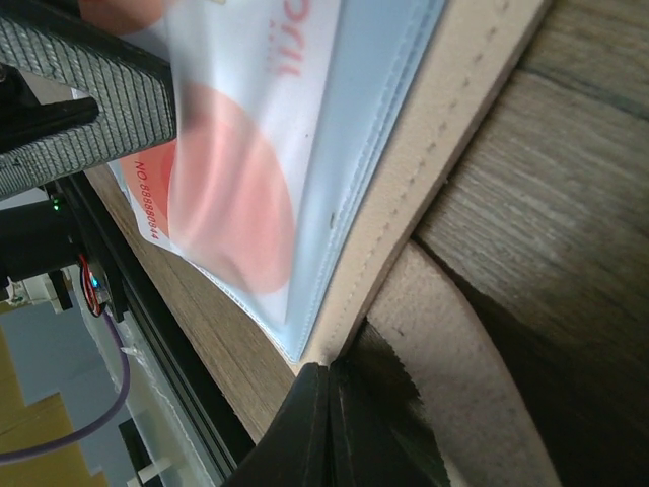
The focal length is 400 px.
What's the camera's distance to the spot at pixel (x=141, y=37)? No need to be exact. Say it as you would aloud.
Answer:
Seventy-seven millimetres.
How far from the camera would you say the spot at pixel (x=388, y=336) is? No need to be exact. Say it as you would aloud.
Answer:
Seventy-four millimetres.
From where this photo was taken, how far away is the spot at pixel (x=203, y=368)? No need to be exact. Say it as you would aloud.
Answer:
Two hundred twenty-six millimetres.
